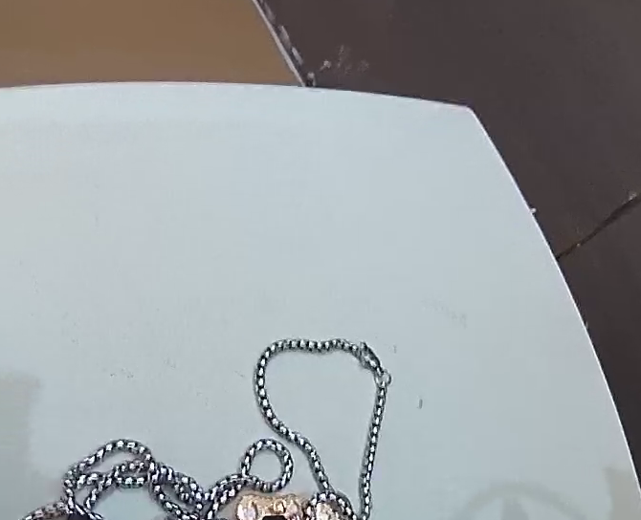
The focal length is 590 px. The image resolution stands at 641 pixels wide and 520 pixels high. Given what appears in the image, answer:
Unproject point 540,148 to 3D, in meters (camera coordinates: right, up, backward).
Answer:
(0.256, 0.135, -0.643)

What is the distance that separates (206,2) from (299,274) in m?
0.98

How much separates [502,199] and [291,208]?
0.364 ft

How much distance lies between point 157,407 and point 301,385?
4.2 cm

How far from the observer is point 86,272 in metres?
0.15

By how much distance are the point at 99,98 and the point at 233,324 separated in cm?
8.9

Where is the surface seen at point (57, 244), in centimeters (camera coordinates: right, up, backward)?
(-6.9, 0.6, -14.7)

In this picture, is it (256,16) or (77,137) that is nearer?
(77,137)

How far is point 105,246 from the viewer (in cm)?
15.3

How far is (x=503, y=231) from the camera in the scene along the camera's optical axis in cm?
24.2

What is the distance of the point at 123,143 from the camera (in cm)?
17.5

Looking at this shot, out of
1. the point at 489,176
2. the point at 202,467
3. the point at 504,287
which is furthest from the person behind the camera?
the point at 489,176

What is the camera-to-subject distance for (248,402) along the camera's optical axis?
150mm

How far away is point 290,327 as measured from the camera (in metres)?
0.17

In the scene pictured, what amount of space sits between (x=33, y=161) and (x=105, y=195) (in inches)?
0.97

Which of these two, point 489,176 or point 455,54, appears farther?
point 455,54

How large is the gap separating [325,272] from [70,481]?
0.10m

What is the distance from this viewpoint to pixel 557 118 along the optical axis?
618 mm

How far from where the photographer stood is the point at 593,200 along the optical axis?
59.1 cm

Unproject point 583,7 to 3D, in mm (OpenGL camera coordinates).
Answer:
(302, 287, -566)

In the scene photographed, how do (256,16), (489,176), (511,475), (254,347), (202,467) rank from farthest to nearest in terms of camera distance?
1. (256,16)
2. (489,176)
3. (511,475)
4. (254,347)
5. (202,467)

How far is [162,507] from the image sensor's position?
12.5 centimetres

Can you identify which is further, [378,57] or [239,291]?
[378,57]
